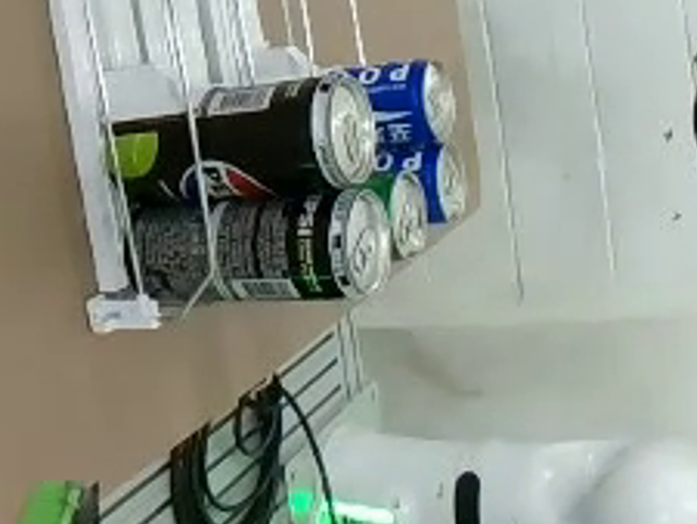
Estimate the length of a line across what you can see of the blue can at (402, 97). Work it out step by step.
Physical size ≈ 5.1 cm
Opposite edges: (399, 64), (407, 148)
Size in the image = sqrt((407 - 399)^2 + (148 - 64)^2) = 84 px
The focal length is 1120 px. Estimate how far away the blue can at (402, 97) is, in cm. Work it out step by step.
Distance from the camera = focal length * physical size / size in the image = 1120 * 5.1 / 84 = 68.0 cm
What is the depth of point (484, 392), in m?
2.211
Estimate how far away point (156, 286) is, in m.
0.598
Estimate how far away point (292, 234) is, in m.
0.549
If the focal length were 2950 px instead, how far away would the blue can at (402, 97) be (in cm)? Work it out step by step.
Distance from the camera = focal length * physical size / size in the image = 2950 * 5.1 / 84 = 179.1 cm
